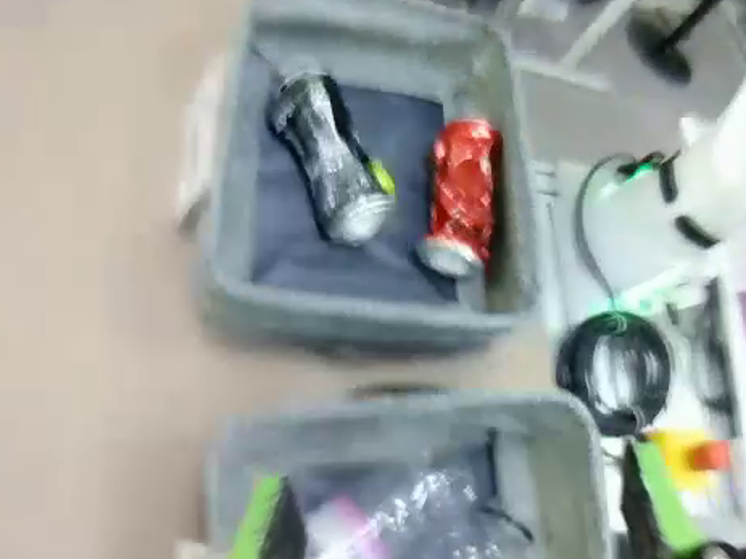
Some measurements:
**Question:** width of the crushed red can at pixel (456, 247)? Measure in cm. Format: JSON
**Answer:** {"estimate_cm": 4.4}

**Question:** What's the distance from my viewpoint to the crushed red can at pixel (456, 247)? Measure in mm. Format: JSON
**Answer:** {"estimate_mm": 418}

